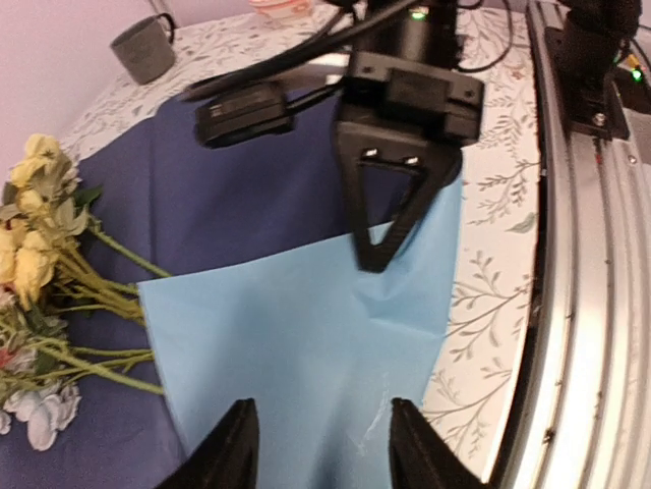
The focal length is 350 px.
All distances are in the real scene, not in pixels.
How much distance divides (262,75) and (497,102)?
0.751ft

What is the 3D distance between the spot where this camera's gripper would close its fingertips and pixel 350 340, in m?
0.093

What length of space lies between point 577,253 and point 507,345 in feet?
0.274

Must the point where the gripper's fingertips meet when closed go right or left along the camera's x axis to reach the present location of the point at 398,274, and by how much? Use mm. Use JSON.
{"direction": "right", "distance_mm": 41}

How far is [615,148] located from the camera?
21.8 centimetres

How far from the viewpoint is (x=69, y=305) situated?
0.869 ft

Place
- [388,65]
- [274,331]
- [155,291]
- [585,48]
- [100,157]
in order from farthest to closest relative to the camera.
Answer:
[100,157]
[585,48]
[274,331]
[155,291]
[388,65]

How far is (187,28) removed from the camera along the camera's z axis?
592 millimetres

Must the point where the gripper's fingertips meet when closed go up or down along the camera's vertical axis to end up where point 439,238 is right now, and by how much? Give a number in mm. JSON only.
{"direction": "up", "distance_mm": 52}

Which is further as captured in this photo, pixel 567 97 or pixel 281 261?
pixel 567 97

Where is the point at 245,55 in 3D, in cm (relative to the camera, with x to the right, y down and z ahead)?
(-10.8, -25.8, 43.2)

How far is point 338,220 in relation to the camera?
0.813ft

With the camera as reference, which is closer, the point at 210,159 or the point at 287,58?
the point at 287,58

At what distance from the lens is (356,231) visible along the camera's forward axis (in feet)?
0.590

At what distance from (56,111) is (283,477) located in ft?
2.225

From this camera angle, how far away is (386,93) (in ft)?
0.444

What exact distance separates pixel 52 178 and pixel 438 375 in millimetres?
392

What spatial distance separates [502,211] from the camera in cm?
22.1

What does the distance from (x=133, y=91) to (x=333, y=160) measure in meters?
0.427

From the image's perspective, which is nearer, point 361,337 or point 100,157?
point 361,337

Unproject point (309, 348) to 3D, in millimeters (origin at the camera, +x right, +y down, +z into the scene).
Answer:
(-7, 59, 183)

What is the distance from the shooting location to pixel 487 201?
0.228 meters

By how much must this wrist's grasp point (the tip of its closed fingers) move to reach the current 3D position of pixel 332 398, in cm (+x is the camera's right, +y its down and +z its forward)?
(0.5, 3.5, 8.3)

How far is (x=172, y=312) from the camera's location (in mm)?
158

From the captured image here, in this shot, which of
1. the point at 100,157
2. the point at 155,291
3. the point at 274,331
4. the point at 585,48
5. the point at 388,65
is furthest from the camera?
the point at 100,157

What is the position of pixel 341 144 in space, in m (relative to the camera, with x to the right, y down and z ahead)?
(0.009, -0.046, 0.162)

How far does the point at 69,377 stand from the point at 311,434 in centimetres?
21.1
